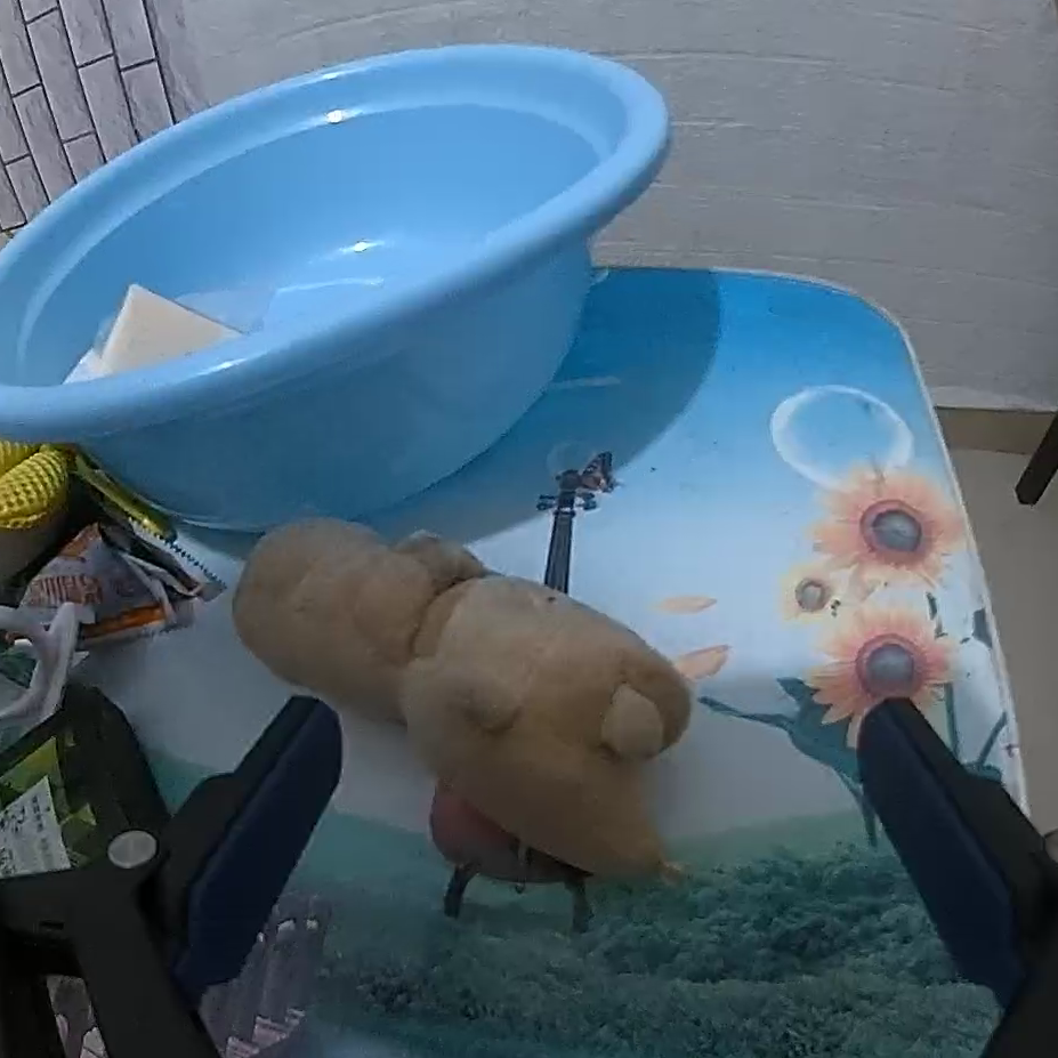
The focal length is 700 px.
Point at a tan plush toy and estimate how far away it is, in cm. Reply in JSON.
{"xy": [523, 696], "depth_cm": 12.3}
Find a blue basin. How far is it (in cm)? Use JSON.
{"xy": [395, 223], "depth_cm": 29.6}
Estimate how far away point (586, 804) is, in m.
0.12
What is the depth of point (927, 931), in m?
0.12
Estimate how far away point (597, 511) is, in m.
0.21
